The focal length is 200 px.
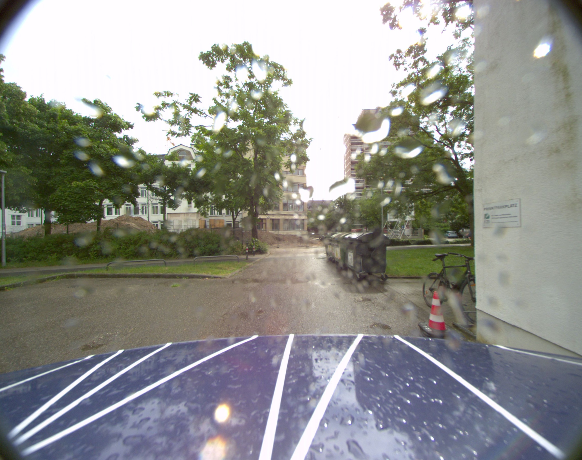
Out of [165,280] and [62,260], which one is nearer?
[165,280]

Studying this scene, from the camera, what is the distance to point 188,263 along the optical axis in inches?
428

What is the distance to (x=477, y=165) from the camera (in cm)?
245

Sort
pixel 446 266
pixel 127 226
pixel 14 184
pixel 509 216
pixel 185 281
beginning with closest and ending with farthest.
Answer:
1. pixel 509 216
2. pixel 446 266
3. pixel 185 281
4. pixel 14 184
5. pixel 127 226

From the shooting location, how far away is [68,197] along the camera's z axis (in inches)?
440

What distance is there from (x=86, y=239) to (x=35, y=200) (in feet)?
11.5

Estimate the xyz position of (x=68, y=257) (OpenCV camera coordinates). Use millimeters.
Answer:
(-12561, 1401, 11483)

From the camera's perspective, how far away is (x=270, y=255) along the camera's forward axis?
567 inches

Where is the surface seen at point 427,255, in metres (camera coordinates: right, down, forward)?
(7.86, 1.32, 11.86)

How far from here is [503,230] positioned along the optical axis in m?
2.15

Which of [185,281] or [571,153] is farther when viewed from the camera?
[185,281]

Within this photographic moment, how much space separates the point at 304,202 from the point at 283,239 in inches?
636

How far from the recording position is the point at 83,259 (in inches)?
447

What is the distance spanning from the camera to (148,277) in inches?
275

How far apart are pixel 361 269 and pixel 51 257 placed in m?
16.2

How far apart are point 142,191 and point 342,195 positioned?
4727 cm

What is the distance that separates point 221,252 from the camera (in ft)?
43.8

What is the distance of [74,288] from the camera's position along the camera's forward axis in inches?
246

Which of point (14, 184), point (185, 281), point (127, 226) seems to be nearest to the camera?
point (185, 281)

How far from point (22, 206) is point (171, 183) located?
7.51 meters

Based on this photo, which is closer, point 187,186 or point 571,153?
point 571,153

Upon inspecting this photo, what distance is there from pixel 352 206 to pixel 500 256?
54.5 metres

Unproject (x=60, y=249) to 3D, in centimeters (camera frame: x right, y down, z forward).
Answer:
(-1305, 94, 1150)
